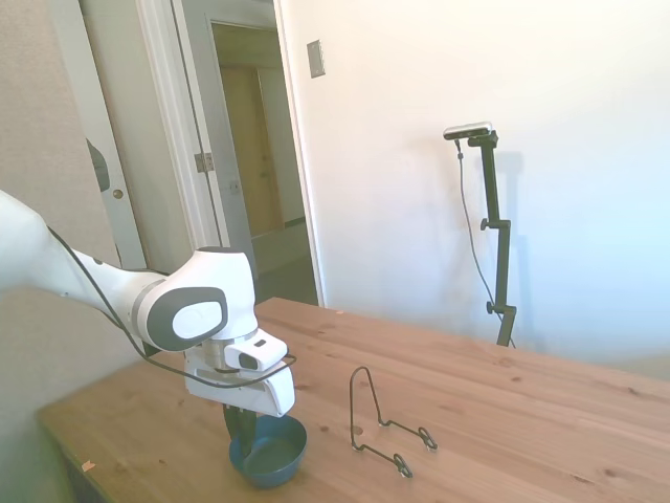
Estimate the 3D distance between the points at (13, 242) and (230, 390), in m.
0.371
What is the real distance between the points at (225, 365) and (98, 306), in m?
0.195
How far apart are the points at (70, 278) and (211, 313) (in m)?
0.185
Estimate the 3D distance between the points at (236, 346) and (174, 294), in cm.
12.9
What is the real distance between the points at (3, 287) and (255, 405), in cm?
36.3
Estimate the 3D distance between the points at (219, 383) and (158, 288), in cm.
20.3
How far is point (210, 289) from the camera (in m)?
0.566
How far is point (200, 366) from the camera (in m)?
0.673
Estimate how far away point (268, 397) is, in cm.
61.8
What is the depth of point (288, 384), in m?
0.625
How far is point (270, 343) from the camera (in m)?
0.635
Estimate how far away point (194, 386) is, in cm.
68.9
